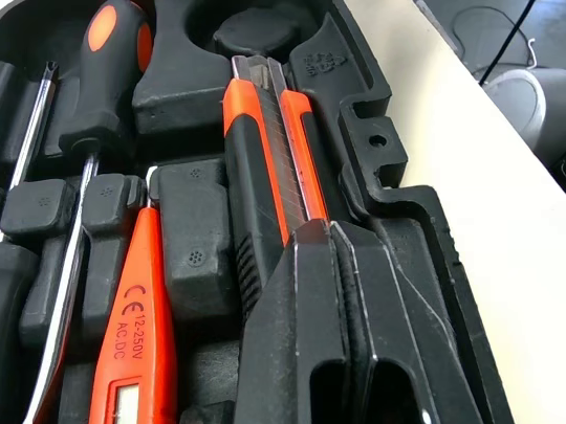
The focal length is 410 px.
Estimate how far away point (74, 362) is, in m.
0.11
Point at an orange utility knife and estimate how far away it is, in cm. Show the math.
Position in the image: (275, 185)
Edge pixels: (230, 186), (317, 177)
Span in pixels = sqrt((317 - 230)^2 + (186 - 177)^2) = 87 px
Physical span ≈ 2.6 cm
Distance from the camera = focal length * physical span / span in pixels = 410 * 2.6 / 87 = 12.3 cm
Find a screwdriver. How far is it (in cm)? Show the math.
Position in the image: (132, 413)
Edge pixels: (101, 349), (176, 357)
Span in pixels = sqrt((176 - 101)^2 + (357 - 349)^2) = 75 px
Physical span ≈ 1.8 cm
Distance from the camera = focal length * physical span / span in pixels = 410 * 1.8 / 75 = 9.8 cm
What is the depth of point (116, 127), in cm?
14.2
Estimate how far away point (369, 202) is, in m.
0.11
